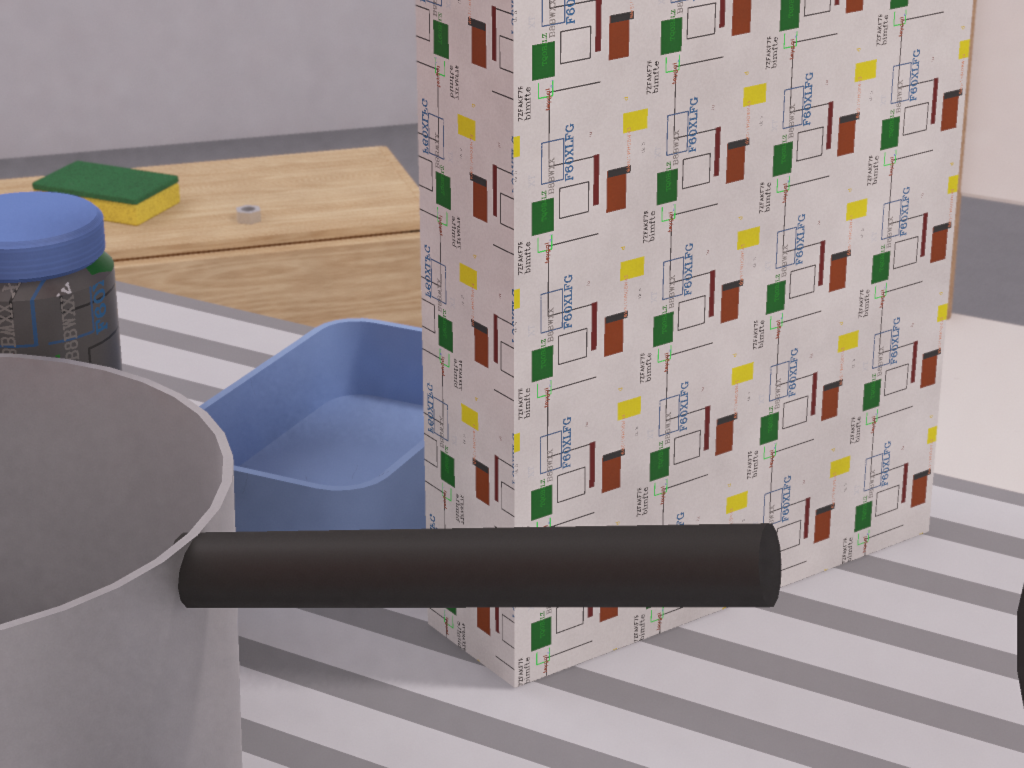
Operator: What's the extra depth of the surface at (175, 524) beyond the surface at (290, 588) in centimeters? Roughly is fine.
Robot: 13
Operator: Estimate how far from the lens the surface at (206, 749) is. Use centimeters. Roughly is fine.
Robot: 65
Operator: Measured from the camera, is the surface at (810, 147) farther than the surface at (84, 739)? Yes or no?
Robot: Yes.
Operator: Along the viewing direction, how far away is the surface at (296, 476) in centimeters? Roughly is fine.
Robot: 91
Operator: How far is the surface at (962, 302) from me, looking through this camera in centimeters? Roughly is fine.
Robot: 340
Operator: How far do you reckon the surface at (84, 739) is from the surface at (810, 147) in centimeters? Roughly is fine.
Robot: 33
